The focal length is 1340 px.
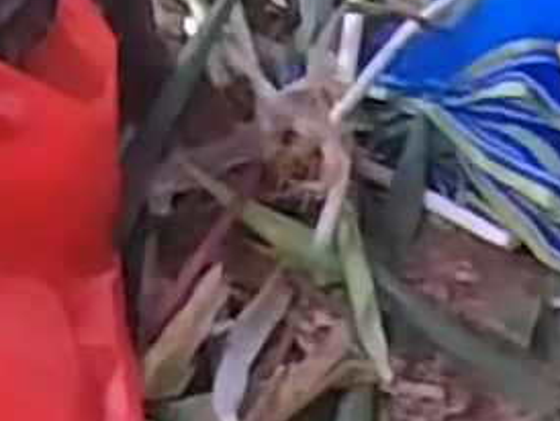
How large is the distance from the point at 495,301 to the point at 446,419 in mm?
101

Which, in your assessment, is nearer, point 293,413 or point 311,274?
point 293,413

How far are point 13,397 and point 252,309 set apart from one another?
190 mm

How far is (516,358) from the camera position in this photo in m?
0.90

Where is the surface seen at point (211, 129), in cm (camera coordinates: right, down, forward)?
(-5.2, -6.2, 102.5)

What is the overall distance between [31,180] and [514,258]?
1.115 ft

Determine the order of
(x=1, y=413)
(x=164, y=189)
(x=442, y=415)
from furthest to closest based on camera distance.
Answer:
(x=164, y=189)
(x=442, y=415)
(x=1, y=413)

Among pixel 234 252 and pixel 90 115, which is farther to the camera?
pixel 234 252

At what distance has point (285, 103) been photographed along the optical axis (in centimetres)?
103.5

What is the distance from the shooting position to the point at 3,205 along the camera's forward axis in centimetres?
82.3

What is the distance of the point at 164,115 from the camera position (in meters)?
1.01

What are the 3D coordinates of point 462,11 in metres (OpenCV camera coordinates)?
(0.138, -0.150, 1.017)

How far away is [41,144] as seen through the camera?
0.83m

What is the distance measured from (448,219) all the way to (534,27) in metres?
0.15

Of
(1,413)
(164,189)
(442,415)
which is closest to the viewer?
(1,413)

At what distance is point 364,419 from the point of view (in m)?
0.86

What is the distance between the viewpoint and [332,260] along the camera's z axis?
91.2 cm

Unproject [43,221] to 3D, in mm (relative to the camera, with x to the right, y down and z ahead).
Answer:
(-148, 7, 838)

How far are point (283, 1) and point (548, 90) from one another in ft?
0.96

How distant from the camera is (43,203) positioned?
2.739ft

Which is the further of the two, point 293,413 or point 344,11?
point 344,11

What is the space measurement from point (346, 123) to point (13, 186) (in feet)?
0.85

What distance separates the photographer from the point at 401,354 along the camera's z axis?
889mm
